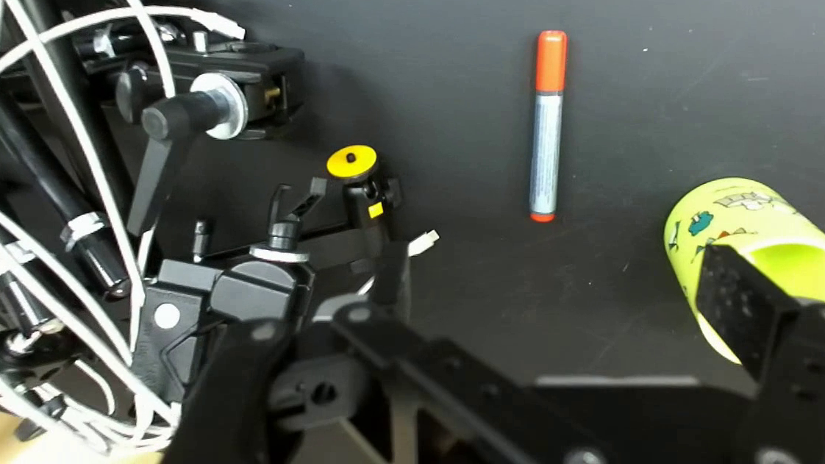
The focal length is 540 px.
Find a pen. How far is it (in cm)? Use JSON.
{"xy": [546, 128], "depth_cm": 35.9}
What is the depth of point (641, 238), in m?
0.397
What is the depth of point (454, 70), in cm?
36.9
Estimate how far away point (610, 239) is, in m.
0.401
